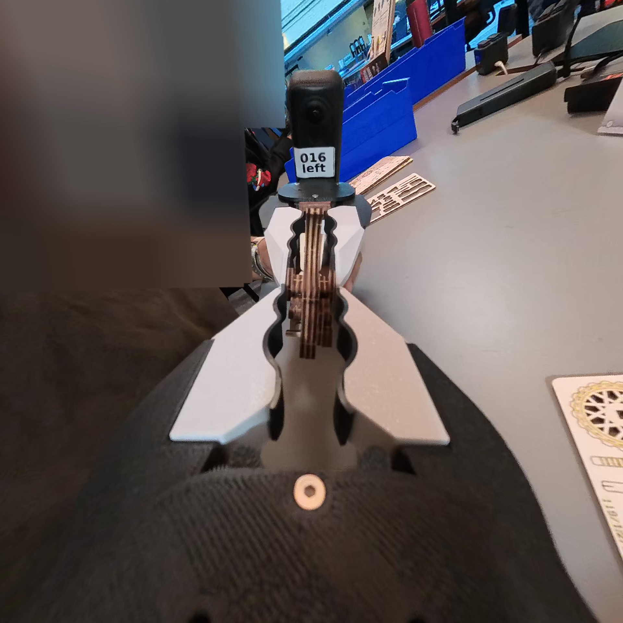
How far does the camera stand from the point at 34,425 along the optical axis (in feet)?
0.457

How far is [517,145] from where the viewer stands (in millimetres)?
329

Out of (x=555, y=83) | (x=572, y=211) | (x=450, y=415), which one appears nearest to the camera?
(x=450, y=415)

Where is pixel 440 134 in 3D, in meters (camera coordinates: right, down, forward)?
(0.243, -0.333, 0.492)

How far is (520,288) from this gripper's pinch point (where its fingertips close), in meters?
0.161

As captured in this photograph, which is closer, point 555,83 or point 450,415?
point 450,415

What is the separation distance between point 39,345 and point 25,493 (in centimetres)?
7.7

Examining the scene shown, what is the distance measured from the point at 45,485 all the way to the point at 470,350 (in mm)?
260

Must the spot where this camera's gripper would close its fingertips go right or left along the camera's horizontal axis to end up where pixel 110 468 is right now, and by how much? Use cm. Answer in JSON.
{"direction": "left", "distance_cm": 4.4}

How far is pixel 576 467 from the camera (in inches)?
4.69

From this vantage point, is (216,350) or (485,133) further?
(485,133)

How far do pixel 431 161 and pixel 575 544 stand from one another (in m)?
0.483

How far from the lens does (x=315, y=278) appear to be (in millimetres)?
148

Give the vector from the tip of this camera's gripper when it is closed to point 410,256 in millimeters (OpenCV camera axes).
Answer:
(109, -47, 136)

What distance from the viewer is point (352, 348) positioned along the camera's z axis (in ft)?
0.317

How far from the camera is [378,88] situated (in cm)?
70.6

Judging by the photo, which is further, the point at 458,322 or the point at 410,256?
the point at 410,256

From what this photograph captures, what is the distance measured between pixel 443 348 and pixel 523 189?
8.12 inches

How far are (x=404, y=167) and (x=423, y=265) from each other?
0.305 m

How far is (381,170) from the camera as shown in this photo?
0.503 metres

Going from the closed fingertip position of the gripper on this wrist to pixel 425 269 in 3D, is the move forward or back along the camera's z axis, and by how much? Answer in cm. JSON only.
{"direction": "forward", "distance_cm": 11.0}

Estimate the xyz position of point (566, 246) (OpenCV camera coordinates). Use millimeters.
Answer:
(193, -49, 198)

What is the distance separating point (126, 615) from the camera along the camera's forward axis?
3.7 centimetres

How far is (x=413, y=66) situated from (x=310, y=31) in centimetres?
584.2

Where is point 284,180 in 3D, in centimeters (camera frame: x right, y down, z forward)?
(-10.5, -49.9, 99.7)

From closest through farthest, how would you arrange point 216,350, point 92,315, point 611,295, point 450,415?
point 450,415 < point 216,350 < point 611,295 < point 92,315

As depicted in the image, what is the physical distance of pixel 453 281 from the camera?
23.3 cm
